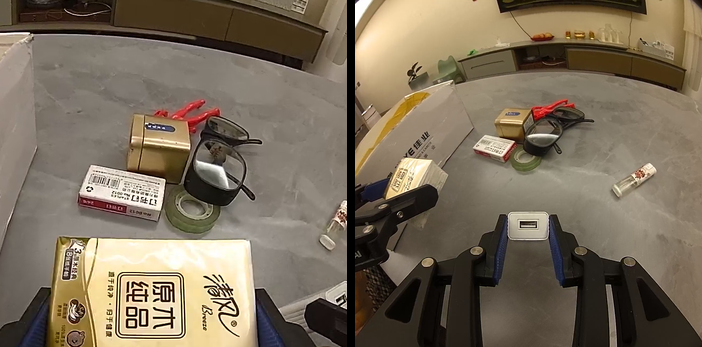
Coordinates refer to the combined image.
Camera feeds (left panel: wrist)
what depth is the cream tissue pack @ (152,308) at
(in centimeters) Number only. 9.8
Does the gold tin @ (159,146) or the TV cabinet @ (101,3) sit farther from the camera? TV cabinet
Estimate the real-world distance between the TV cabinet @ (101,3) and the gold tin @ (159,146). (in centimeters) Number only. 155.7
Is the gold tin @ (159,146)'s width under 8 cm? Yes.
